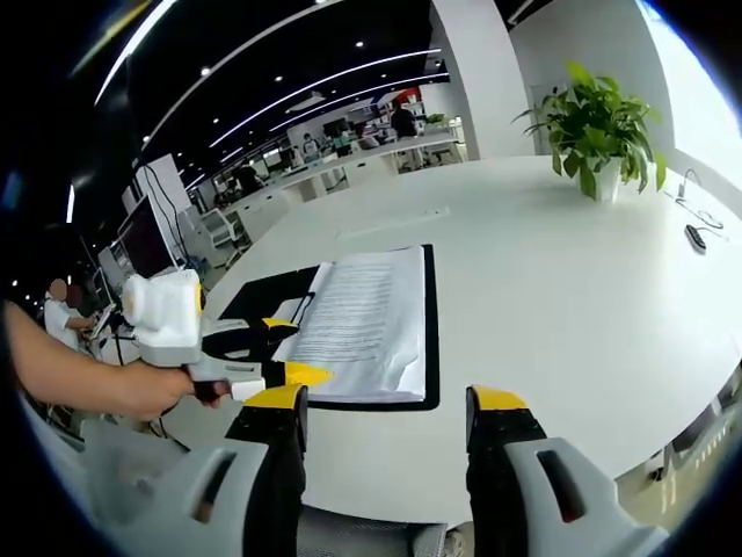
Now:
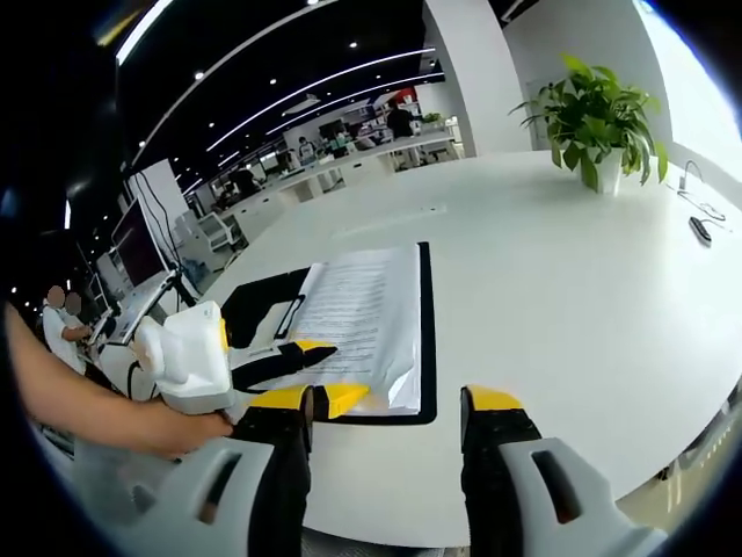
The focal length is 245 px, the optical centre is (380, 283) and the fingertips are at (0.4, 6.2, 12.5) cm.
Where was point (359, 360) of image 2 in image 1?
[367, 350]
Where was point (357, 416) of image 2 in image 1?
[364, 402]
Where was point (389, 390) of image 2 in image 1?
[394, 378]
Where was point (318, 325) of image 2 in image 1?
[328, 319]
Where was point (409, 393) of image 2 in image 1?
[414, 381]
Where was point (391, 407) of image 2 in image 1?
[397, 393]
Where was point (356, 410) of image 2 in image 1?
[363, 396]
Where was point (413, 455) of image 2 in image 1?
[417, 438]
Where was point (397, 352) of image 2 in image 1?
[402, 344]
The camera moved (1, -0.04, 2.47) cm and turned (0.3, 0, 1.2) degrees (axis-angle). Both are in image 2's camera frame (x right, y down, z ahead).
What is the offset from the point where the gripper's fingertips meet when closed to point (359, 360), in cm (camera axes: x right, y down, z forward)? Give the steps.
Match in image 1: (367, 350)
Lens distortion: small
Corrected for the turn = (367, 350) rotated by (-0.3, 0, -1.2) degrees = (368, 352)
Parallax in x = 368 - 359 = 9 px, too small to triangulate
Estimated depth ~ 25.4 cm
Right of the camera ~ -2.2 cm
Down from the camera ~ 8.3 cm
From the fingertips = (right, down, depth) - fingertips = (-2.2, 8.3, 25.4) - (0.4, 6.2, 12.5) = (-2.6, 2.1, 12.9) cm
Between the fingers? no
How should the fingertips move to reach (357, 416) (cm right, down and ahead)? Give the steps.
Match in image 1: (364, 402)
Lens distortion: too large to triangulate
Estimated depth ~ 21.2 cm
Right of the camera ~ -2.2 cm
Down from the camera ~ 12.8 cm
From the fingertips = (right, down, depth) - fingertips = (-2.2, 12.8, 21.2) - (0.4, 6.2, 12.5) = (-2.6, 6.6, 8.7) cm
Between the fingers? no
